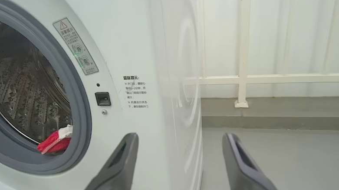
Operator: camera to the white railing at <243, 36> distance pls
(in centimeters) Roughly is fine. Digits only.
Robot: 106
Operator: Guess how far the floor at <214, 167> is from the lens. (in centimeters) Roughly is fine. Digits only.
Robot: 82
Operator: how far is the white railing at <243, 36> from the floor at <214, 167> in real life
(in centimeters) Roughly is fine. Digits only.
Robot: 64
